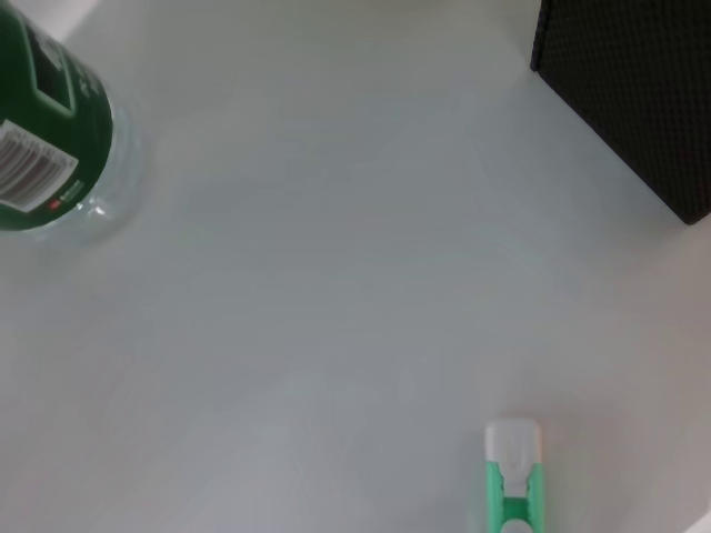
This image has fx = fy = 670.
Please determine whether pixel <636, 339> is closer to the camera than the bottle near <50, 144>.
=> no
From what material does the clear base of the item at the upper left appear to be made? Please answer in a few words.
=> Transparent plastic or glass
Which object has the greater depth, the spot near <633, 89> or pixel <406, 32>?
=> pixel <406, 32>
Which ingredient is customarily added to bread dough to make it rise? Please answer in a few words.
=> Yeast
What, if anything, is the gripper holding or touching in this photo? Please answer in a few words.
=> Nothing that can be seen
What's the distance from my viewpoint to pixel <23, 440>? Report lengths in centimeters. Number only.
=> 22.0
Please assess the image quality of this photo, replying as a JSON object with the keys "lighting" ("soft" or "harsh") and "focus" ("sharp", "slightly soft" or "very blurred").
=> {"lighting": "soft", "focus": "slightly soft"}
